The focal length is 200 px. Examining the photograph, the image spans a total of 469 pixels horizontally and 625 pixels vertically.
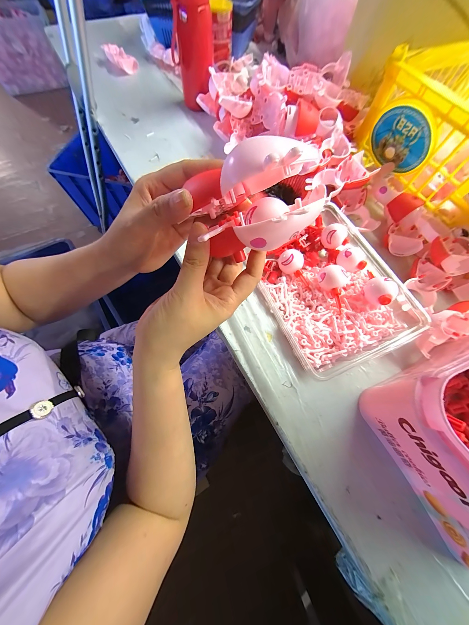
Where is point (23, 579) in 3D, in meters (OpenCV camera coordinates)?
(-0.133, 0.168, 0.129)

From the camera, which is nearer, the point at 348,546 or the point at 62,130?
the point at 348,546

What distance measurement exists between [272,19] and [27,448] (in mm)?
1129

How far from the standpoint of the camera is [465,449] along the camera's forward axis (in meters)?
0.136

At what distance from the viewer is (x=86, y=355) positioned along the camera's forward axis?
0.348 meters

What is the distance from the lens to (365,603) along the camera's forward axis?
189 mm

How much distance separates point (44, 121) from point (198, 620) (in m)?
3.205

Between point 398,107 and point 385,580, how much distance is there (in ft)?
1.942

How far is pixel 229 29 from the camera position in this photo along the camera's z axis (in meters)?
0.462

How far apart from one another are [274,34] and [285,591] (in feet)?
5.599

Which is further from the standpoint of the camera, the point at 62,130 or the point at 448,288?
the point at 62,130

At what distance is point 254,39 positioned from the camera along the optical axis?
647 millimetres

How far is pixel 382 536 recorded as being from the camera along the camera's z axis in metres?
0.200

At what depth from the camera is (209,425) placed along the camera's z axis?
324 millimetres

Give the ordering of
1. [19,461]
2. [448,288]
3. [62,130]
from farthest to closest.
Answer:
[62,130], [448,288], [19,461]

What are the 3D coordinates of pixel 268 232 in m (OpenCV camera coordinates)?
(0.021, -0.050, 0.126)

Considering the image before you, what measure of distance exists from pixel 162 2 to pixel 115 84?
214 mm

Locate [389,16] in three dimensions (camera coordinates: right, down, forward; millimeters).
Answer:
(255, -488, 337)

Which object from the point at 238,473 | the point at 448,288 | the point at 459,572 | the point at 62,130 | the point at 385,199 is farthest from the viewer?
the point at 62,130

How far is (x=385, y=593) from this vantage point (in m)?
0.184

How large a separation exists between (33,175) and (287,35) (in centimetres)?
184.4

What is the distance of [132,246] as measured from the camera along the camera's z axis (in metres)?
0.180
